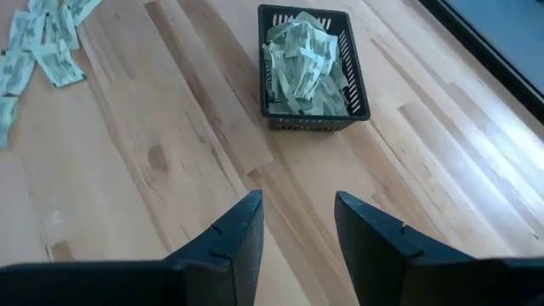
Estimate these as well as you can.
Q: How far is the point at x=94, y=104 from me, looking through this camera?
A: about 11.9 in
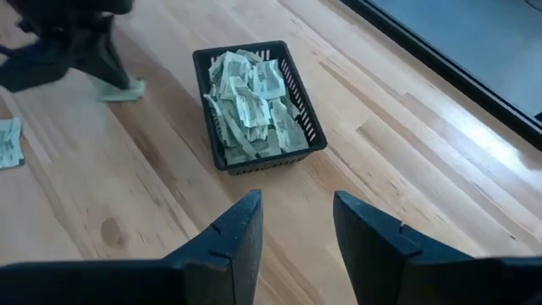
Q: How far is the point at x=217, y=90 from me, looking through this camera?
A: about 11.6 in
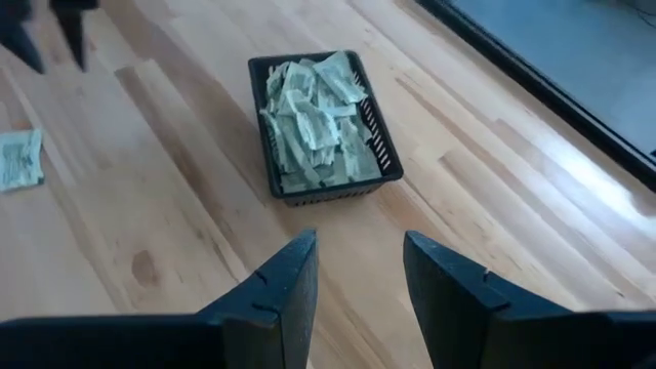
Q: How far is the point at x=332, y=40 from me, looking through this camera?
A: about 16.9 in
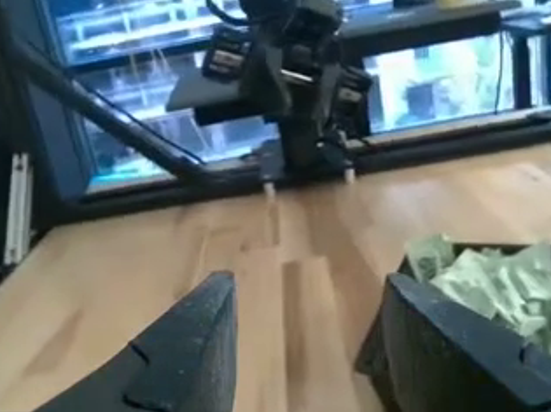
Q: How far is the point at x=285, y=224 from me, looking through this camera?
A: about 25.6 in
